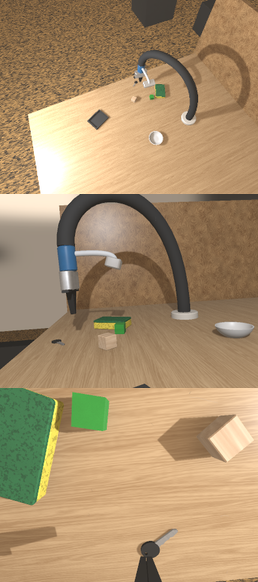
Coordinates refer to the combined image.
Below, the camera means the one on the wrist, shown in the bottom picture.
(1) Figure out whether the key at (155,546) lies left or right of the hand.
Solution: right
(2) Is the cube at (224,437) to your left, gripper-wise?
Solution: no
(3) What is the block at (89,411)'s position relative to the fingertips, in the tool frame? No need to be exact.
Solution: 5 cm left, 11 cm up, 4 cm forward
